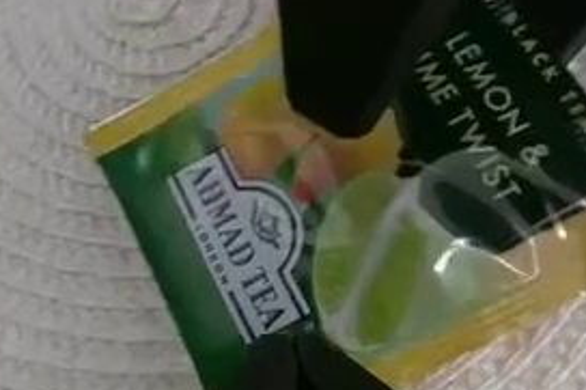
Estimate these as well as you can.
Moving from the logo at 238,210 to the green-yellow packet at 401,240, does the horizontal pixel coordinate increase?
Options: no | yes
yes
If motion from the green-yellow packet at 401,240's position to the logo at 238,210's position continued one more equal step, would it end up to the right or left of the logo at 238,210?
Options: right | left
left
